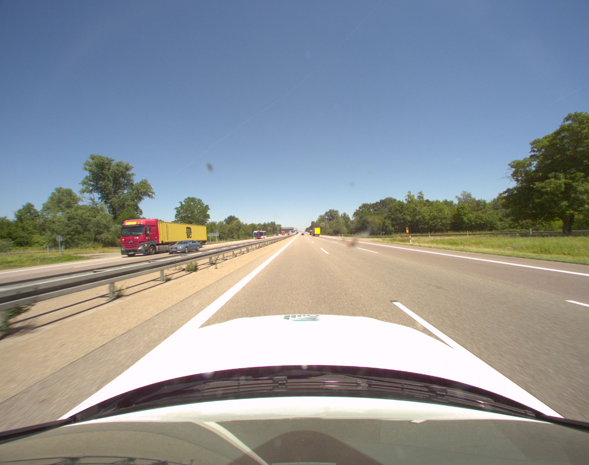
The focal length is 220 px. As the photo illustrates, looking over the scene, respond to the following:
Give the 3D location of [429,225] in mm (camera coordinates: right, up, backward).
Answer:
(38129, 1548, -64379)

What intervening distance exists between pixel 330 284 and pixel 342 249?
558 inches

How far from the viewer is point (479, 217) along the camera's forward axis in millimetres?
54653

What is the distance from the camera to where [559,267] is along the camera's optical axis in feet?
29.6

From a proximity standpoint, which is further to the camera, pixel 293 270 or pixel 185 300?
pixel 293 270

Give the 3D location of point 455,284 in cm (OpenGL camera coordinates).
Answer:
(449, -151, -631)

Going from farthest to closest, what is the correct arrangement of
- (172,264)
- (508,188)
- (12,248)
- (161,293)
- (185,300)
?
1. (12,248)
2. (508,188)
3. (172,264)
4. (161,293)
5. (185,300)

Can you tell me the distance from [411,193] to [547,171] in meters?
47.1

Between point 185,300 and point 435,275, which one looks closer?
point 185,300

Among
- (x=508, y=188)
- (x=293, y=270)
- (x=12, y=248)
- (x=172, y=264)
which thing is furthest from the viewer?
(x=12, y=248)

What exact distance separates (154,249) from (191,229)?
28.8ft

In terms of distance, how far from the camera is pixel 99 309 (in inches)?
184

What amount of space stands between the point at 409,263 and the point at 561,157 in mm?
25904

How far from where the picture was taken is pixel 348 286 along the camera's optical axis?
632 centimetres

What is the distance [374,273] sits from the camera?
8.15 metres

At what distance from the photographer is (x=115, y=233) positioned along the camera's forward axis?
56251 millimetres

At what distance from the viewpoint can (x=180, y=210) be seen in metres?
78.3

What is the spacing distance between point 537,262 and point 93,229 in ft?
250

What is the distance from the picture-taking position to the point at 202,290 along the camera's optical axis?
6147mm

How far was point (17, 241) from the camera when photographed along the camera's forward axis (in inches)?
1985

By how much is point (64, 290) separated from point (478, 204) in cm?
7357

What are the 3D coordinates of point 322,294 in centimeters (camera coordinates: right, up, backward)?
(60, -156, -553)

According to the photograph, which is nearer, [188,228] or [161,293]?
[161,293]
